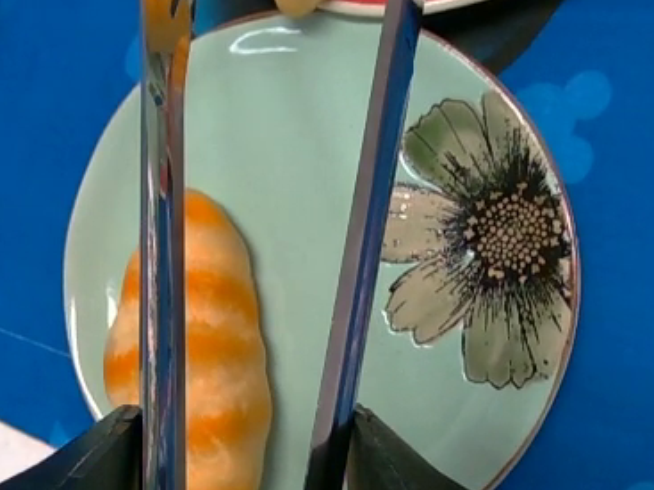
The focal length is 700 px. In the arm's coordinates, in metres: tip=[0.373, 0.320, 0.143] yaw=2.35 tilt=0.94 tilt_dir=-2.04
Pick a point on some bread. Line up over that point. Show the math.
Bread: at (228, 389)
Where the gripper would land: (385, 388)
Gap right in the image ≈ -0.047 m
Gap up in the image ≈ 0.000 m
Image right, in the arm's axes = (cos(yaw), sin(yaw)) = (cos(2.35), sin(2.35)) = (-0.703, 0.711)
Image up, in the arm's axes = (-sin(yaw), cos(yaw)) = (-0.711, -0.703)
Move = gap right × image right + gap up × image up = -0.047 × (-0.703, 0.711) + 0.000 × (-0.711, -0.703) = (0.033, -0.033) m
Target = tip + move = (0.373, 0.320) + (0.033, -0.033) = (0.406, 0.287) m
Length of the move = √(0.033² + (-0.033)²) = 0.047 m
Lined up before moving (within 0.02 m)? 0.047 ≥ 0.02, so no
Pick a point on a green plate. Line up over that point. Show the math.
Green plate: at (478, 282)
Where the gripper would land: (385, 388)
Gap right in the image ≈ 0.032 m
Gap up in the image ≈ 0.038 m
Image right, in the arm's axes = (cos(yaw), sin(yaw)) = (cos(2.35), sin(2.35)) = (-0.703, 0.711)
Image up, in the arm's axes = (-sin(yaw), cos(yaw)) = (-0.711, -0.703)
Move = gap right × image right + gap up × image up = 0.032 × (-0.703, 0.711) + 0.038 × (-0.711, -0.703) = (-0.050, -0.004) m
Target = tip + move = (0.373, 0.320) + (-0.050, -0.004) = (0.323, 0.316) m
Length of the move = √((-0.050)² + (-0.004)²) = 0.050 m
Lined up before moving (within 0.02 m)? 0.050 ≥ 0.02, so no
